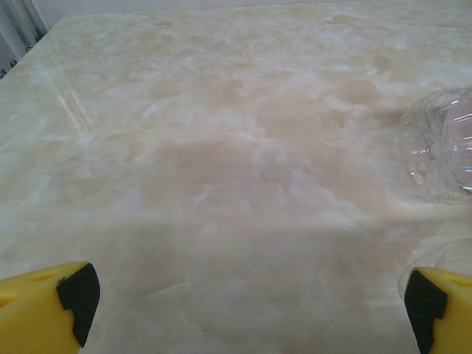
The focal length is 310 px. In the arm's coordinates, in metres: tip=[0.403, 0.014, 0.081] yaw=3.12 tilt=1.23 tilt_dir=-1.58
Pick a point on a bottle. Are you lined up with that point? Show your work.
Bottle: pixel (454, 131)
Spot straight below the gripper: (254, 344)
Offset right in the image ≈ 0.100 m
Offset up in the image ≈ 0.080 m
Image right, in the arm's axes = (cos(yaw), sin(yaw)) = (cos(3.12), sin(3.12)) = (-1.000, 0.022)
Image up, in the arm's axes = (-sin(yaw), cos(yaw)) = (-0.022, -1.000)
Move = offset right · image right + offset up · image up = 0.100 · (-1.000, 0.022) + 0.080 · (-0.022, -1.000) = (-0.102, -0.078) m
New position = tip + move = (0.403, 0.014) + (-0.102, -0.078) = (0.301, -0.064) m
Distance to move = √((-0.102)² + (-0.078)²) = 0.128 m
Lined up (within 0.02 m)? 0.128 ≥ 0.02, so no
